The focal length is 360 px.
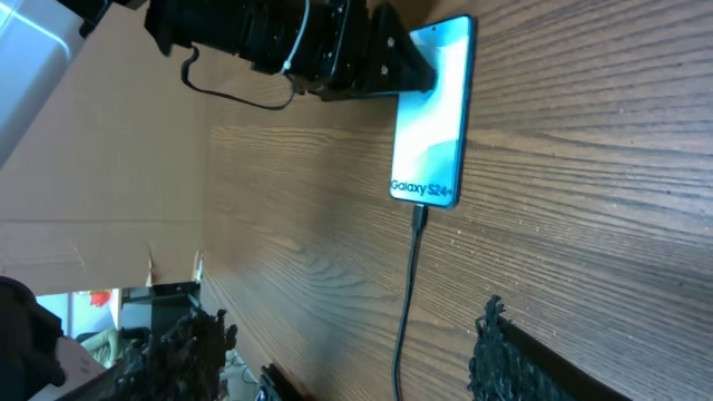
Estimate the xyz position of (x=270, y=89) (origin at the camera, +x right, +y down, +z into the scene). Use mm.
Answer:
(-137, -180, 594)

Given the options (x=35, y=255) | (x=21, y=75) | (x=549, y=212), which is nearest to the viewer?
(x=21, y=75)

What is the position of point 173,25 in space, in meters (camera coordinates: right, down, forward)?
(-0.113, -0.109, 0.226)

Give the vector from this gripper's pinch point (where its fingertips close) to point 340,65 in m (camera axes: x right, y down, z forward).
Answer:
(-0.009, -0.128, 0.157)

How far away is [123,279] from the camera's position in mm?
779

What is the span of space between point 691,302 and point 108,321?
13.077 ft

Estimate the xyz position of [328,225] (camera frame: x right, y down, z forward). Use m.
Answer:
(-0.032, 0.033, 0.455)

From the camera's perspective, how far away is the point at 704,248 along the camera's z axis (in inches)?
7.34

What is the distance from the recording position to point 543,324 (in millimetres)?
248

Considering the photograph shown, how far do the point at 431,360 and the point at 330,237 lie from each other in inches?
7.39

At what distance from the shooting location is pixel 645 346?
0.670 feet

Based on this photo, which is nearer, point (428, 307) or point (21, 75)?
point (21, 75)

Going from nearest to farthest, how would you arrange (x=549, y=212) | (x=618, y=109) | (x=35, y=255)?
(x=618, y=109) < (x=549, y=212) < (x=35, y=255)

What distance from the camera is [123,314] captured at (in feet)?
10.526

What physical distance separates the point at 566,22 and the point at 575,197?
4.62 inches

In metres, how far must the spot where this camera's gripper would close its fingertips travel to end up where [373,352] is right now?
0.318

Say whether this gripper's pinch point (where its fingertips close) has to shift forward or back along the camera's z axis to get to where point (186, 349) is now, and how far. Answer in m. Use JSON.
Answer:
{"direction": "back", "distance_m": 0.021}

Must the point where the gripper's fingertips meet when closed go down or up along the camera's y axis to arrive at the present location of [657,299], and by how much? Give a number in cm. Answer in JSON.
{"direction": "down", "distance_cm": 2.1}

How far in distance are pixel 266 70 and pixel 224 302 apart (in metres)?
0.602

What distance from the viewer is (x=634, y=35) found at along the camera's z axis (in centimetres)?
21.1

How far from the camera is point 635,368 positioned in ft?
0.681

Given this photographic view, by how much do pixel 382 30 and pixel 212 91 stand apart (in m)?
0.670

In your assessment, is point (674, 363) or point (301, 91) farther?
point (301, 91)

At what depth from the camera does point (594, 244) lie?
225mm

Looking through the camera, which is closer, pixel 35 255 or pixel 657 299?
pixel 657 299

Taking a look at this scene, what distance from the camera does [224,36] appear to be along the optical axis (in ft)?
0.777

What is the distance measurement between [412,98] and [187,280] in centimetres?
76.1
